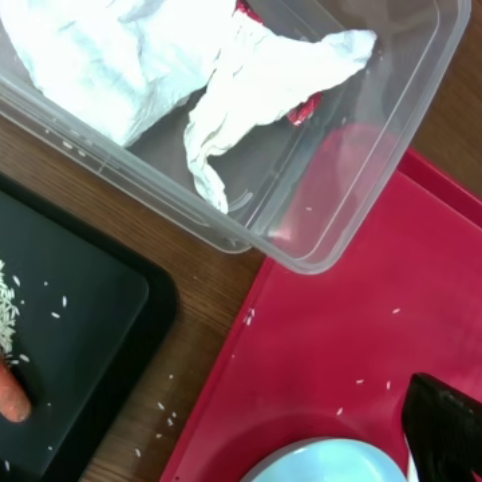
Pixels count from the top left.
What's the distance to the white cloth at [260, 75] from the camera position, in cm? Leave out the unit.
27.9
